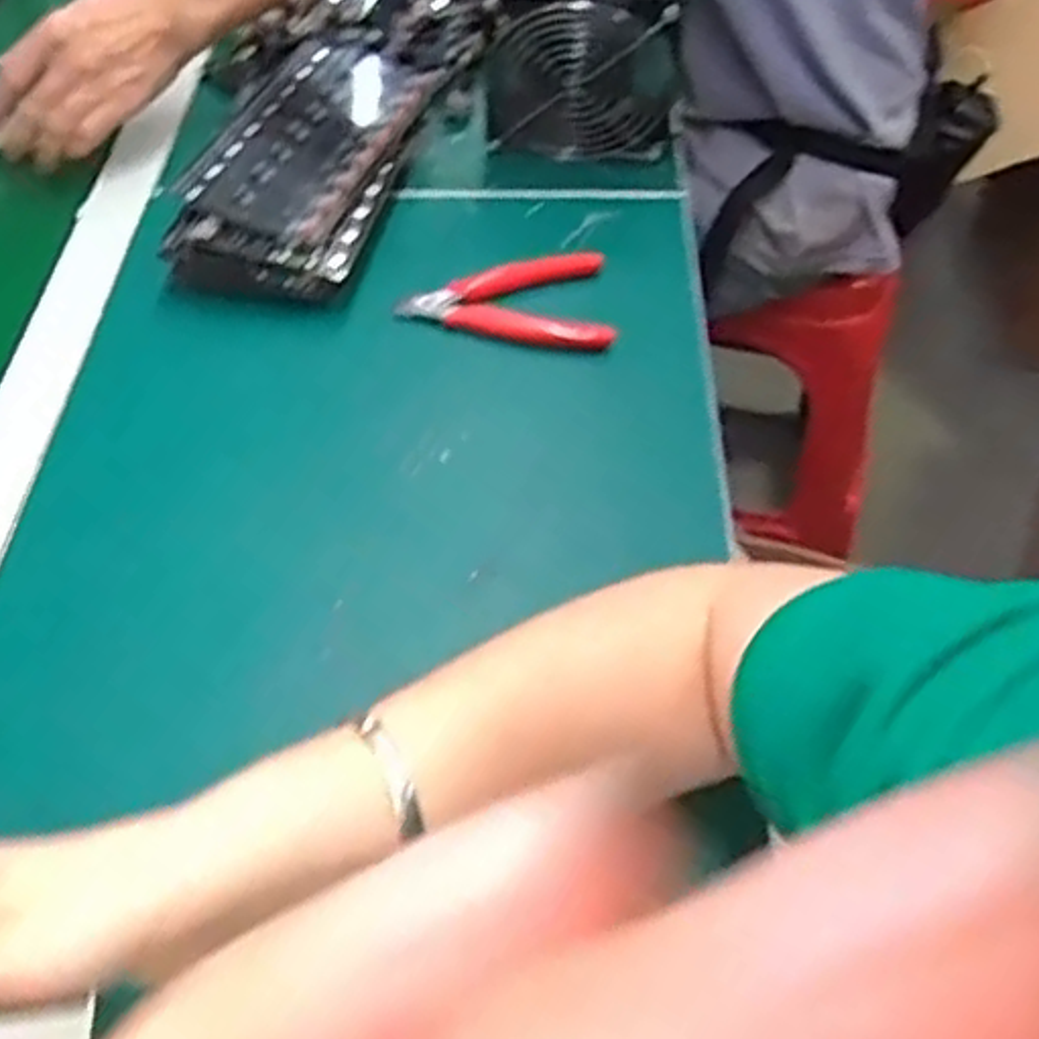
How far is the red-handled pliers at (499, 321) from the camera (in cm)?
65.7
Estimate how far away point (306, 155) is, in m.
0.711
